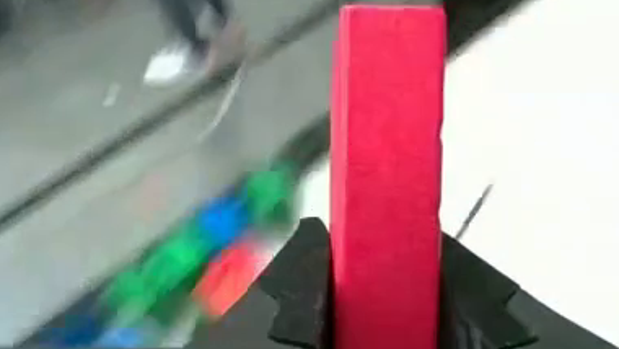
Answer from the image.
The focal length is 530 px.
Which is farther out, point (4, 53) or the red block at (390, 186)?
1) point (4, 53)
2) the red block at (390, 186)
1)

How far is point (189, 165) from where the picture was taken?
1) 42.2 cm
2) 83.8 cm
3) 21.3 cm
1)

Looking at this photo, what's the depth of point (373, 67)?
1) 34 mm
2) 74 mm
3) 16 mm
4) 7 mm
2)

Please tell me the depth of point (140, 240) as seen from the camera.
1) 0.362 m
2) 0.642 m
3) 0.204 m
1)

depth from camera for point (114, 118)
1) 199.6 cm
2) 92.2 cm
1)

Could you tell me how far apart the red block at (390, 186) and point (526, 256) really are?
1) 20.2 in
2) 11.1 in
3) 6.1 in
2)

